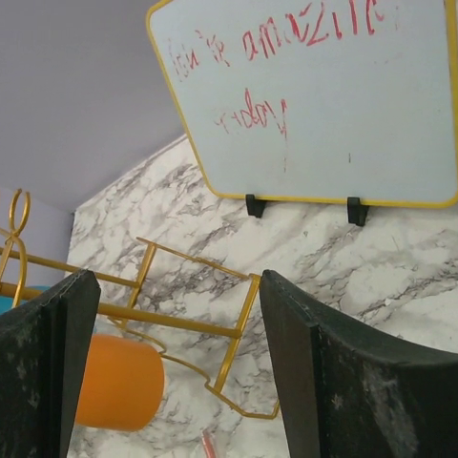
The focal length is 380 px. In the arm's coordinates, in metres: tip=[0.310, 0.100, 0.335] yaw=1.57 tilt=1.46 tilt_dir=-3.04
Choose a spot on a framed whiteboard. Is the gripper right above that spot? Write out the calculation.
Framed whiteboard: pixel (326, 100)
Spot straight below the gripper: (425, 378)
Offset right in the picture ≈ 0.022 m, after correcting for the viewing angle (in raw pixels, the point is left of the landing spot)
Offset up in the picture ≈ 0.252 m
Picture right, in the arm's axes = (cos(yaw), sin(yaw)) = (cos(1.57), sin(1.57)) = (0.001, 1.000)
Picture up, in the arm's axes = (-sin(yaw), cos(yaw)) = (-1.000, 0.001)
Move = offset right × picture right + offset up × picture up = 0.022 × (0.001, 1.000) + 0.252 × (-1.000, 0.001) = (-0.252, 0.022) m
New position = tip + move = (0.310, 0.100) + (-0.252, 0.022) = (0.058, 0.122) m
Length of the move = √((-0.252)² + 0.022²) = 0.253 m
Lined up (within 0.02 m)? 0.253 ≥ 0.02, so no
